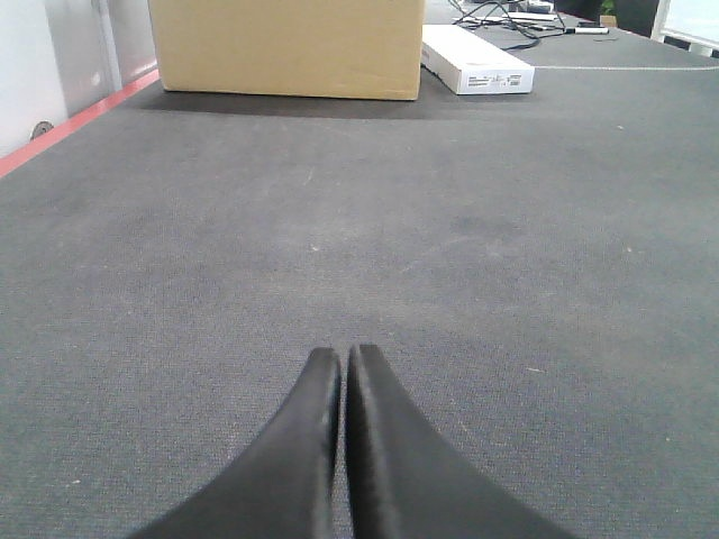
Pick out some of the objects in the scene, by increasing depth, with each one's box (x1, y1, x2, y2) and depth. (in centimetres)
brown cardboard box: [149, 0, 424, 100]; 93.0 cm
white box: [421, 25, 535, 94]; 102.9 cm

